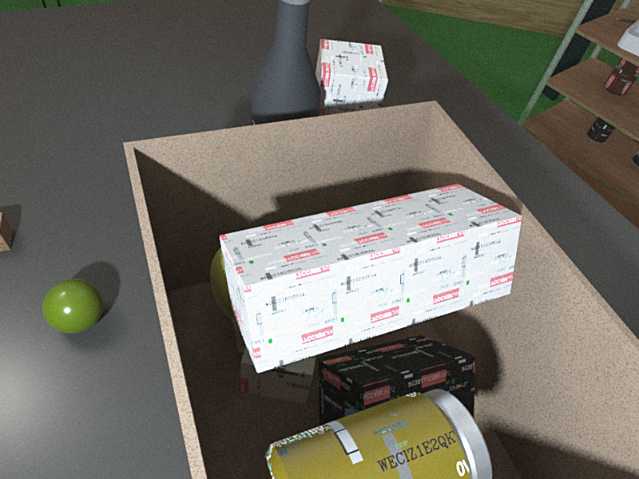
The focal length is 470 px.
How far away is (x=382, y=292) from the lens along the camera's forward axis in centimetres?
32.3

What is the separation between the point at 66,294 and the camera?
18.48 inches

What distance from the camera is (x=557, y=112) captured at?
1.745m

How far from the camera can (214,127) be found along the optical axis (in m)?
0.746

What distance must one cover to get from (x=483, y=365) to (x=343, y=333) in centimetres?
23.0

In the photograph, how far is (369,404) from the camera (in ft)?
1.241

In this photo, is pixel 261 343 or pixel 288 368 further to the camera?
pixel 288 368

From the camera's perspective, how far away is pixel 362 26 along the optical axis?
1.019m

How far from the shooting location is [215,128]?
2.441 ft

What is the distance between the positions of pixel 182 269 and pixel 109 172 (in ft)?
0.762

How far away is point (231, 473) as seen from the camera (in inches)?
17.14

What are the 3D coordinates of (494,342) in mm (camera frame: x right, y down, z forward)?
(171, 101, 461)

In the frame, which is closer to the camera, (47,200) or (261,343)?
(261,343)

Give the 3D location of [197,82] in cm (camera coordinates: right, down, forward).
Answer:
(-21.1, -27.3, 81.6)

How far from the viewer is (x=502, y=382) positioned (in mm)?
461

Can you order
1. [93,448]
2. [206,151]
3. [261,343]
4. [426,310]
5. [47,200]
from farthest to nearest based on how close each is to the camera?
[47,200], [93,448], [206,151], [426,310], [261,343]

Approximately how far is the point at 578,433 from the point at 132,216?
0.543 m

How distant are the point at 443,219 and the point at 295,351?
0.143 meters

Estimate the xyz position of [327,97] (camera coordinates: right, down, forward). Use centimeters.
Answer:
(1.0, -16.7, 55.3)

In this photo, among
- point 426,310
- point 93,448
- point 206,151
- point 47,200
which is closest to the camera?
point 426,310

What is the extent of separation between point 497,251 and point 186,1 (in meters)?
0.920

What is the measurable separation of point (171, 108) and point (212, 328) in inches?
16.12
